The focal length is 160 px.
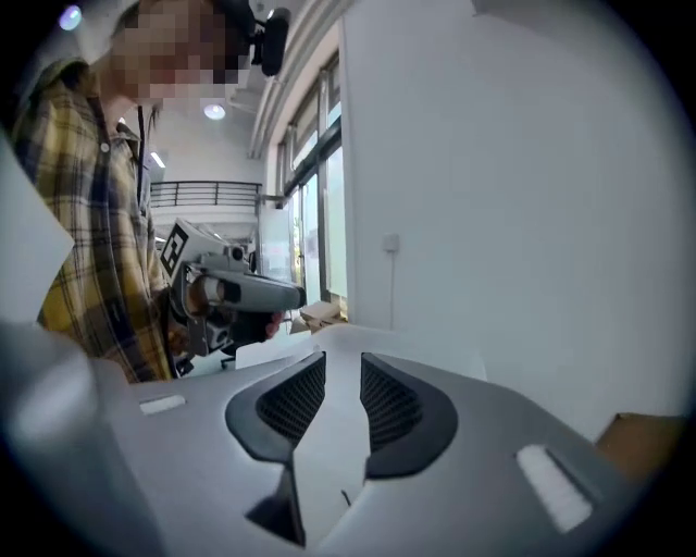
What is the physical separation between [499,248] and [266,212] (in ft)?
11.786

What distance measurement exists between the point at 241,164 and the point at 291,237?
3.740 metres

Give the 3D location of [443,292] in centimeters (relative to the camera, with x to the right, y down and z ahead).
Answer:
(39.4, 7.1, 62.1)

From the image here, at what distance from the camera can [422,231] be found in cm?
67.9

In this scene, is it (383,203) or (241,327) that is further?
(383,203)

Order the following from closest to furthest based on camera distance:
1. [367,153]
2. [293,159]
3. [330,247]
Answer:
[367,153] → [330,247] → [293,159]

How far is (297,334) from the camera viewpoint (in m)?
0.908

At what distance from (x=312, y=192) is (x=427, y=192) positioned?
2.124 metres

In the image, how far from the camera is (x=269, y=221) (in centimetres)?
311.5

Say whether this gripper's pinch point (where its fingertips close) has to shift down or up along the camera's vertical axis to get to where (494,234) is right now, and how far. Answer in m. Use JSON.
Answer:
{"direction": "up", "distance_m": 0.191}

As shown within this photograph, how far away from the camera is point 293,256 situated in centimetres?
347.0

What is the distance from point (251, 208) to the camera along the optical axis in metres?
4.830

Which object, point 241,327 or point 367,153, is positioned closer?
point 241,327

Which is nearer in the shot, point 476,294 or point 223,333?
point 223,333

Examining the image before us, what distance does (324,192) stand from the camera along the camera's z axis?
1987 mm

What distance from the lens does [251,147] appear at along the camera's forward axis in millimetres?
3986

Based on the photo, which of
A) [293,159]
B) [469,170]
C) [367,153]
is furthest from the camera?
[293,159]

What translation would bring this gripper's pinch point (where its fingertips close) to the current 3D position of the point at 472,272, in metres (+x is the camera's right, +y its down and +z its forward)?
(0.464, -0.062, 0.412)

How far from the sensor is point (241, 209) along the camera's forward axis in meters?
4.649

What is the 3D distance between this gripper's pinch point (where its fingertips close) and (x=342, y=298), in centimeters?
185.1

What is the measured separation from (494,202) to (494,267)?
8.70 inches

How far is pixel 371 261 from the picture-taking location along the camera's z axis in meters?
0.961

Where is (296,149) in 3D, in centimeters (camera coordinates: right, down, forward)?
(-113.7, -280.3, 308.1)

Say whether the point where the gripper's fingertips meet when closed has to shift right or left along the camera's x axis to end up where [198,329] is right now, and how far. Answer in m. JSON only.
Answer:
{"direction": "left", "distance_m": 0.170}

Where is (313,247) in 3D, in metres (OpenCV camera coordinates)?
(-0.499, -0.409, 2.408)

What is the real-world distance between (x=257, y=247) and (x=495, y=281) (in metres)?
3.542

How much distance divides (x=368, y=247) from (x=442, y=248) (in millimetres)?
446
